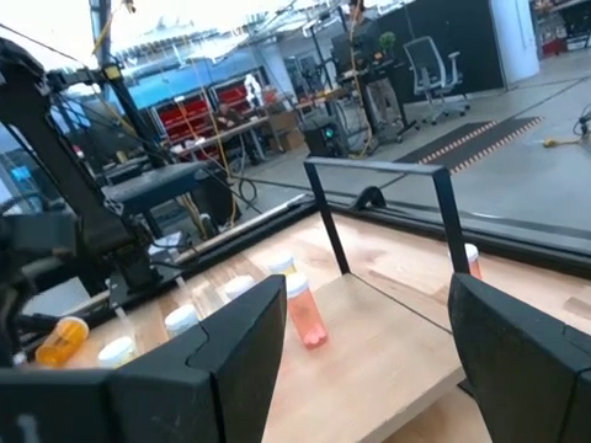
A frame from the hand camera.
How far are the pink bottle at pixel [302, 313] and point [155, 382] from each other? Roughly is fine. around 0.3m
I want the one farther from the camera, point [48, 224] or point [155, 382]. point [48, 224]
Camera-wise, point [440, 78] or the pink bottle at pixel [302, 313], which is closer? the pink bottle at pixel [302, 313]
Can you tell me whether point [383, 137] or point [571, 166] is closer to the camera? point [571, 166]
